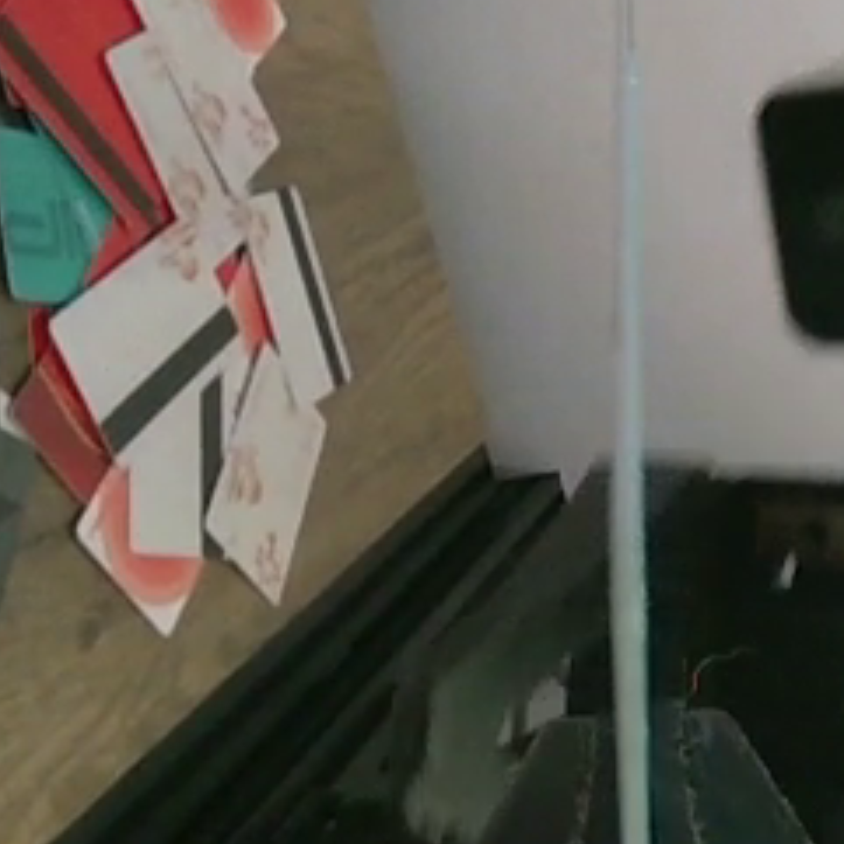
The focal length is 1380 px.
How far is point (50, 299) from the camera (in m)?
0.427
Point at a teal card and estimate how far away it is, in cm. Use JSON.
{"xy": [50, 211], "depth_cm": 43.6}
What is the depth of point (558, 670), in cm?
17.4
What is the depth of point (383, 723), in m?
0.544
